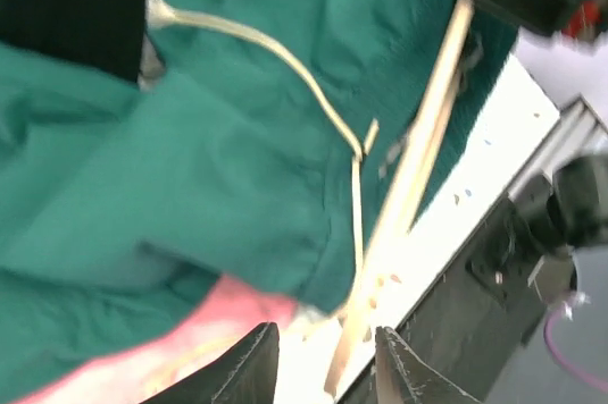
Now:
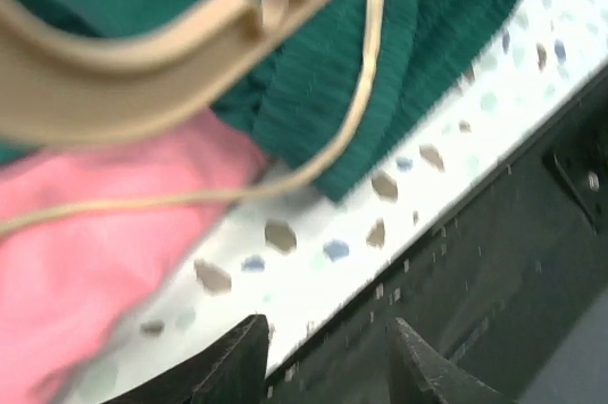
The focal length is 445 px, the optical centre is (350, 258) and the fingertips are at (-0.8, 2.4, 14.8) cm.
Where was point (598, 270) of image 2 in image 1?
[510, 335]
